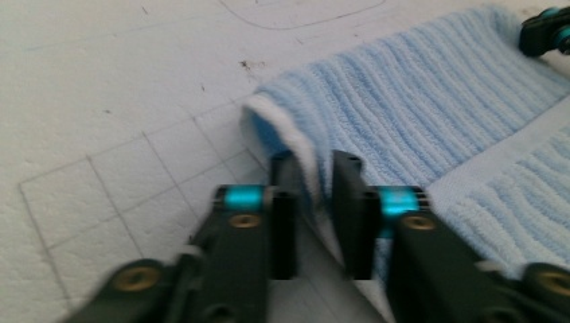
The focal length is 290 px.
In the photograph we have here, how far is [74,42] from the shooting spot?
124mm

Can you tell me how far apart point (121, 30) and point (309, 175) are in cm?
11.5

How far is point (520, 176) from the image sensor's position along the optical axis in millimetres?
156

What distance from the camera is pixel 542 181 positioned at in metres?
0.159

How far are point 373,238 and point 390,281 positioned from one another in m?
0.011

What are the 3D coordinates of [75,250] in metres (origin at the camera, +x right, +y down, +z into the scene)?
(-0.062, 0.026, 0.085)

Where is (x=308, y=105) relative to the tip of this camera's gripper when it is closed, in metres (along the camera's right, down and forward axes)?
(0.000, -0.029, 0.001)

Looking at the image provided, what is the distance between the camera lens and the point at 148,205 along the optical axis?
9.8cm

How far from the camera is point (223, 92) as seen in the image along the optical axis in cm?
13.3

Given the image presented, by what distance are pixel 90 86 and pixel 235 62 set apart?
6.4 cm

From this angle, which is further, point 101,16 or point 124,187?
point 101,16

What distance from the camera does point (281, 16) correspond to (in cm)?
17.8

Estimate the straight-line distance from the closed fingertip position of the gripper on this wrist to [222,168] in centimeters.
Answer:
3.4

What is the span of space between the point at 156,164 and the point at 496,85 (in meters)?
0.221

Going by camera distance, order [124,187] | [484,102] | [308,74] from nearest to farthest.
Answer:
[124,187]
[308,74]
[484,102]

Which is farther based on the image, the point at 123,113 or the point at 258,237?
the point at 123,113

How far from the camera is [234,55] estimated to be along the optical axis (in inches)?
5.81

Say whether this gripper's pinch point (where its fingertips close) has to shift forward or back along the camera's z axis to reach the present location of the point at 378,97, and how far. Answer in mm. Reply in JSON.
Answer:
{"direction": "forward", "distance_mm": 44}

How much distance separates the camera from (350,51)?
16.6 cm

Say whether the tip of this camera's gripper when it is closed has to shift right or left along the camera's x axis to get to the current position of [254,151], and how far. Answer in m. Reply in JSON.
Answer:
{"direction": "left", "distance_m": 0.022}

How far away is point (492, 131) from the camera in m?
0.173

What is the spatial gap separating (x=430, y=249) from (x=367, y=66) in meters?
0.127

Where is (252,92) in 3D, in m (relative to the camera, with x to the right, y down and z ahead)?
(-0.016, -0.033, 0.138)

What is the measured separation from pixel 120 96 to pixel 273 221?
0.087 metres

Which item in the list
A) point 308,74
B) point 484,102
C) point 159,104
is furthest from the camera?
point 484,102

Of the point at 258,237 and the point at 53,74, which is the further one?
the point at 53,74

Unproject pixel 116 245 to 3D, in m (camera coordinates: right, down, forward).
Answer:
(-0.052, 0.026, 0.089)
